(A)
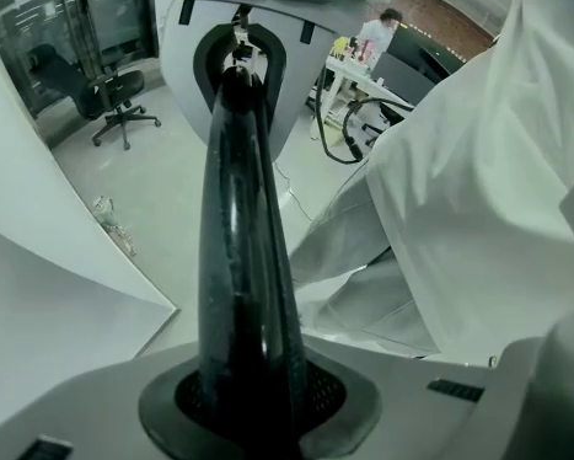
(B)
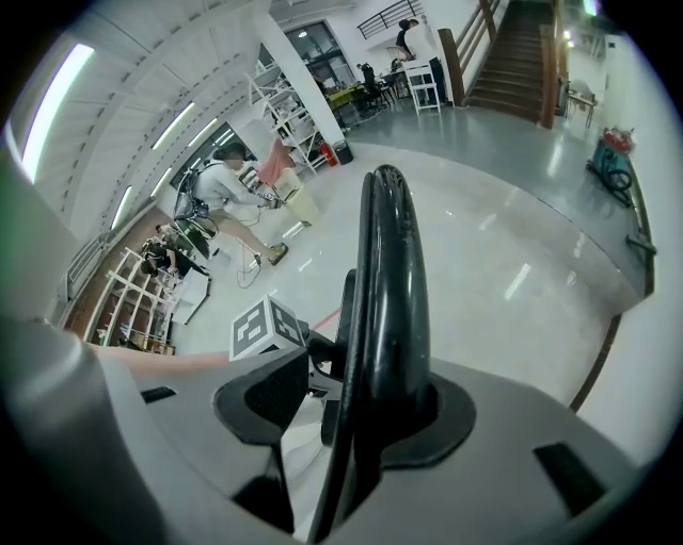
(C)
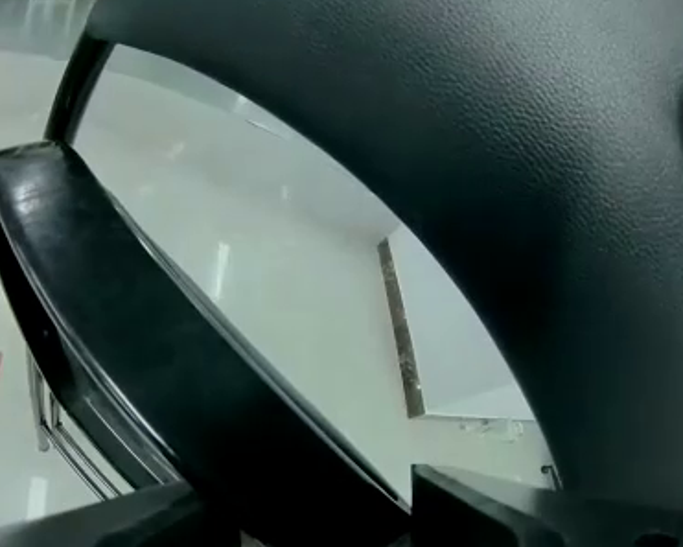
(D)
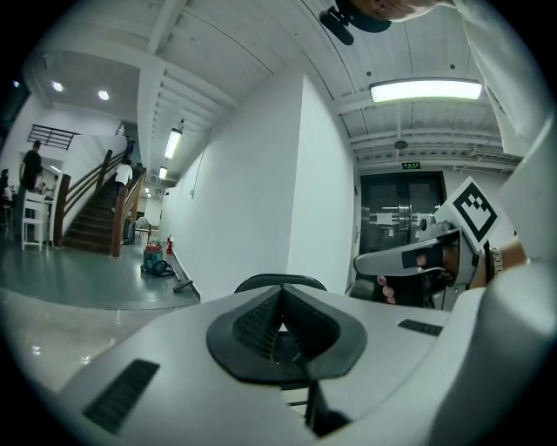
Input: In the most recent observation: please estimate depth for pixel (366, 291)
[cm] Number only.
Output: 216.3
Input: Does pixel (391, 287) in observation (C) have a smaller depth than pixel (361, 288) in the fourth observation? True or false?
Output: True
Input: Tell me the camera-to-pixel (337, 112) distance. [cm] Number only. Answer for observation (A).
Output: 175.0
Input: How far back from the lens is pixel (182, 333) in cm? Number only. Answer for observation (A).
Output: 79.0
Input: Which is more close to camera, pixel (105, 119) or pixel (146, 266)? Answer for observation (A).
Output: pixel (146, 266)
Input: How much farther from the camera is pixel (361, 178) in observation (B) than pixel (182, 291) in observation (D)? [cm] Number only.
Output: 61.5
